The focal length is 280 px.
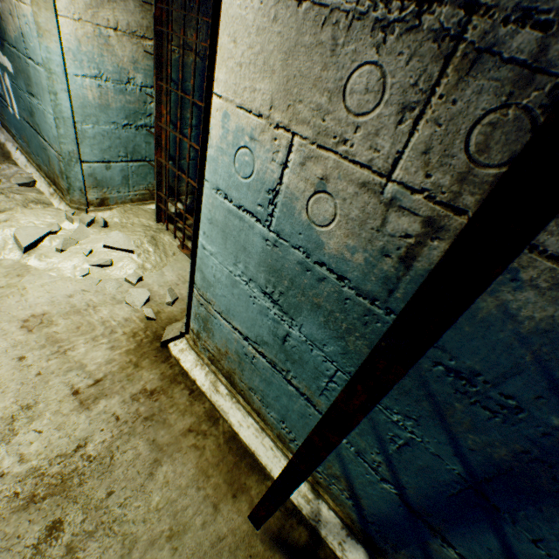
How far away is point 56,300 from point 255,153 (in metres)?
1.97

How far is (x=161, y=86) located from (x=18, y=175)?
81.0 inches

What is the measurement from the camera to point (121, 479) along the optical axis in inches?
53.8

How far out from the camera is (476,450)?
810 mm

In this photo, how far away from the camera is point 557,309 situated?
59 cm

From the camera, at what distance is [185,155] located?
3131 millimetres

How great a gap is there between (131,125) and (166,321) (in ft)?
6.09

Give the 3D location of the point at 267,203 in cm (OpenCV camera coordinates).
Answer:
(-4, -28, 103)

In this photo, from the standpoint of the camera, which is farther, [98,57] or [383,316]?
[98,57]

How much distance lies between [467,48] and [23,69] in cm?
337

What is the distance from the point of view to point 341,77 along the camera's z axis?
724 mm

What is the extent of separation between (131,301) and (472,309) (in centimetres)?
220

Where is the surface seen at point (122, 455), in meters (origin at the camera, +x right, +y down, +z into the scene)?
(-0.81, 0.91, 1.44)

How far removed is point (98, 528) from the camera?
1222 mm

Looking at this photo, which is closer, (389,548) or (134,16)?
(389,548)

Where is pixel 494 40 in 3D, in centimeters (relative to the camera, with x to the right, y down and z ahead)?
(41, -45, 53)

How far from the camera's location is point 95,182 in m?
2.63

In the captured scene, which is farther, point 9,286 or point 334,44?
point 9,286

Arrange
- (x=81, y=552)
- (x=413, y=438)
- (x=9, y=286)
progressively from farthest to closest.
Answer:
1. (x=9, y=286)
2. (x=81, y=552)
3. (x=413, y=438)

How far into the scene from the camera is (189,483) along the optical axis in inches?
56.1

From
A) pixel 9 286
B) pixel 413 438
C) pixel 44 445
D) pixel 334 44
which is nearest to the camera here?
pixel 334 44

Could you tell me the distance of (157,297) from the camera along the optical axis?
232 cm

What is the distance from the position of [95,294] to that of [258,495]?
181 centimetres
